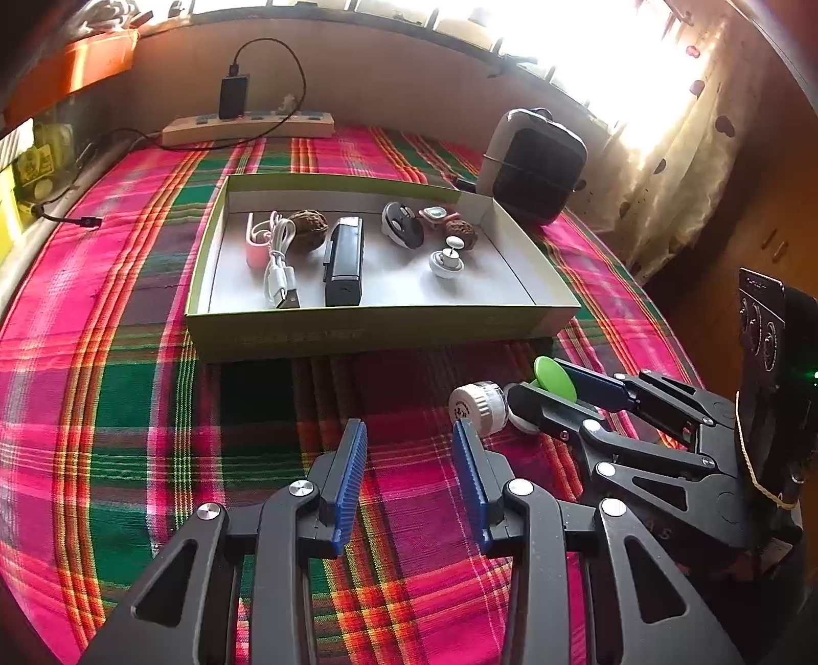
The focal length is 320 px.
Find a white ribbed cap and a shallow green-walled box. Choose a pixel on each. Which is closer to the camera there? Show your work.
White ribbed cap: pixel (481, 402), depth ~ 14.0 cm
Shallow green-walled box: pixel (509, 292), depth ~ 24.7 cm
Comparison: 14.0 < 24.7
Closer to the camera: white ribbed cap
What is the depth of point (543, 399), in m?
0.141
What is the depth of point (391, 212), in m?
0.223
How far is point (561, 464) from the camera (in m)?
0.163
